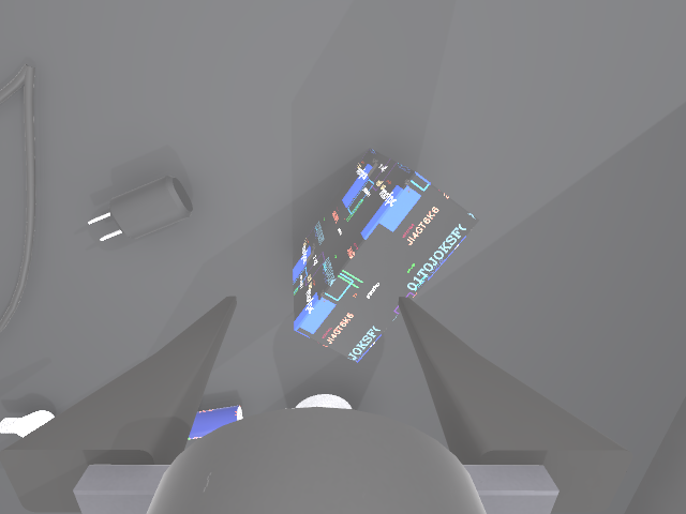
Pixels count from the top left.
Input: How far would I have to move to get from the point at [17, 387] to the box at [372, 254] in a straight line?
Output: I'd say 31.8 centimetres.
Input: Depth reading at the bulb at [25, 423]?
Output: About 26.8 centimetres from the camera.
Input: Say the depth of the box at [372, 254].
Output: It's about 16.7 centimetres away.
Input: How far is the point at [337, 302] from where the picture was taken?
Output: Around 17.5 centimetres.
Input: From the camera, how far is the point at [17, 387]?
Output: 27.3 centimetres from the camera.
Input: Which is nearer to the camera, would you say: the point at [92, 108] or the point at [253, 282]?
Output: The point at [92, 108] sits closer.
